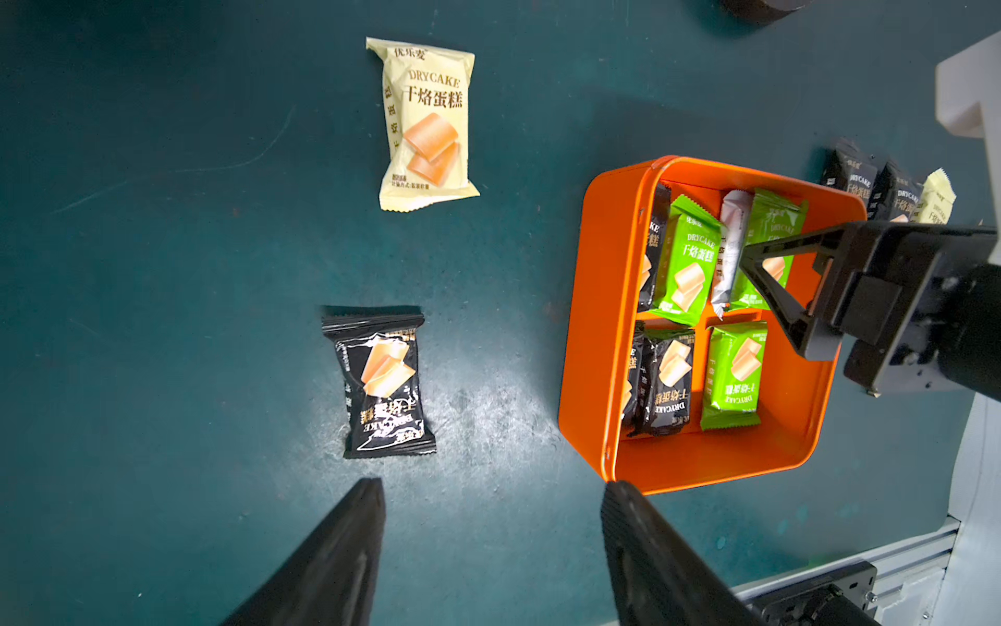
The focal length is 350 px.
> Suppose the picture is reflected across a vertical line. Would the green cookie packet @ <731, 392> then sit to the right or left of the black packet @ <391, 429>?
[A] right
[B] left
B
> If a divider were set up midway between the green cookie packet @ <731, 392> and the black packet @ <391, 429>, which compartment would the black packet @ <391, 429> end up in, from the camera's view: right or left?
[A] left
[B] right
A
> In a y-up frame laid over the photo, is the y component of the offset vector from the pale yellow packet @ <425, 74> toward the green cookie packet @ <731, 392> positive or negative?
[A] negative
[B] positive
A
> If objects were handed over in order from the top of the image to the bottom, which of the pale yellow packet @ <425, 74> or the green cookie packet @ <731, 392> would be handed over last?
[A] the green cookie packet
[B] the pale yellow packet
A
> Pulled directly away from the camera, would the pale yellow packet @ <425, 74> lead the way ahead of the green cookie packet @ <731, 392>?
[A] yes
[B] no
B
